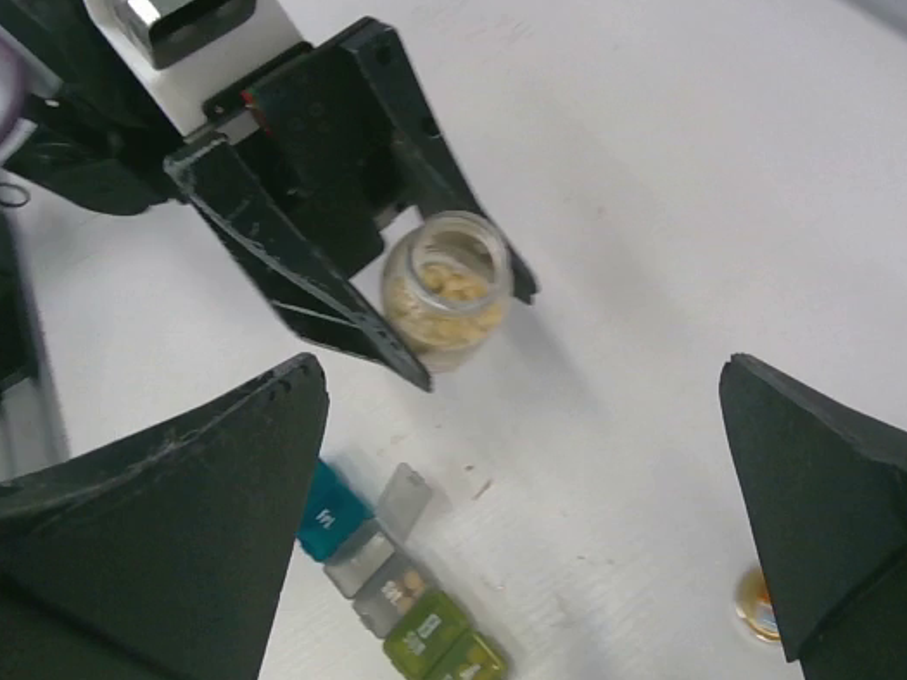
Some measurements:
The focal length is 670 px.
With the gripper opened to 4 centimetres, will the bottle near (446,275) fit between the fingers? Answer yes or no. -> no
